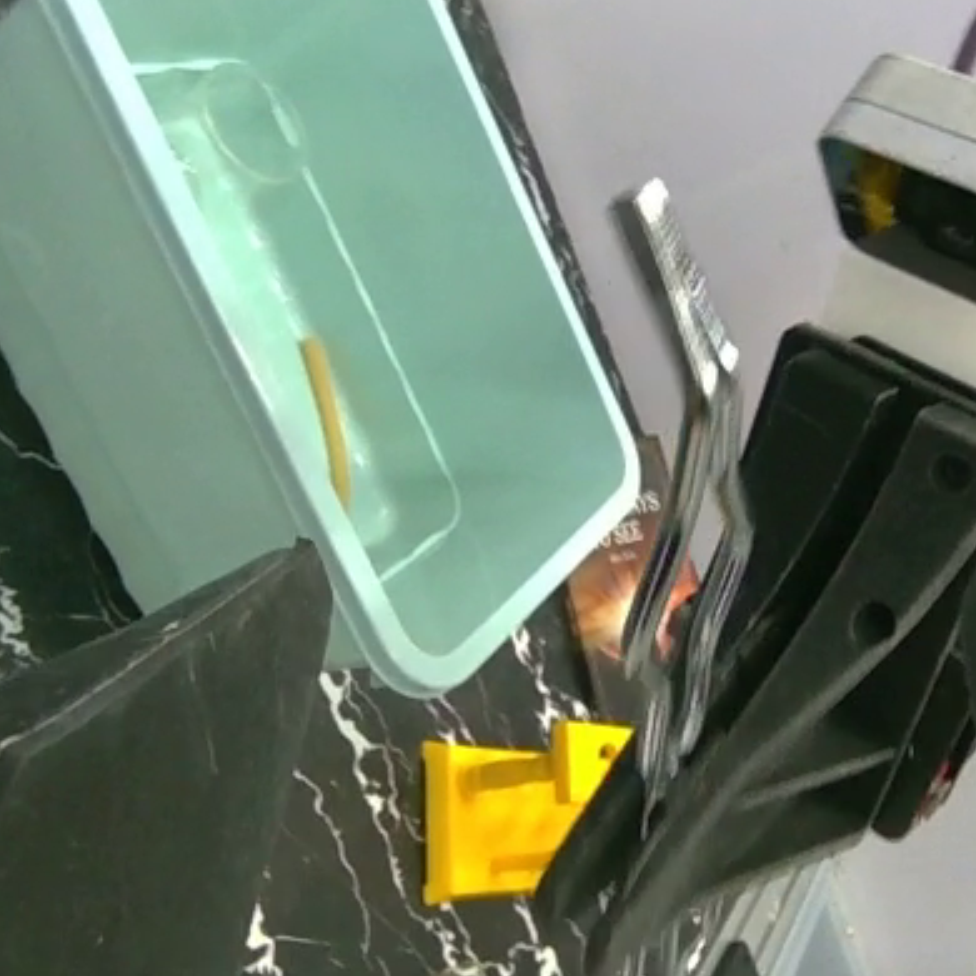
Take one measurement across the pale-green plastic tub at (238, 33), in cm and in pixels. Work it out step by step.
True size ≈ 23.0 cm
Edge pixels: (35, 410), (506, 156)
Size in the image = √((506 − 35)² + (410 − 156)²) = 535 px
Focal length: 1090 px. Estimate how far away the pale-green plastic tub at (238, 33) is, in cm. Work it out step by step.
Depth = focal length × true size ÷ size in the image = 1090 × 23.0 ÷ 535 = 46.9 cm
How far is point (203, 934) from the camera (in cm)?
11.0
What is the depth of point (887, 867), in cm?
93.9
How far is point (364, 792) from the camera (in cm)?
52.5
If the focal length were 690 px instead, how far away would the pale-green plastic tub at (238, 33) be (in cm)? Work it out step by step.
Depth = focal length × true size ÷ size in the image = 690 × 23.0 ÷ 535 = 29.7 cm
